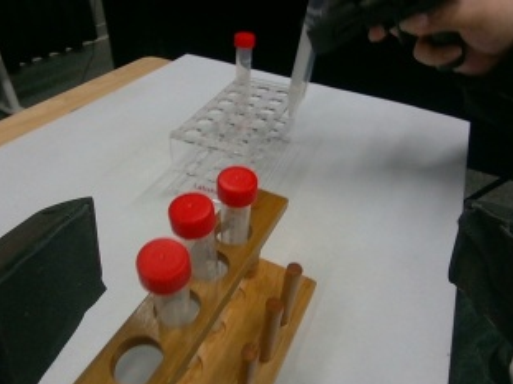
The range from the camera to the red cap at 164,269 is 13.5 centimetres.
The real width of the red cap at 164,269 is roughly 2.0 centimetres.
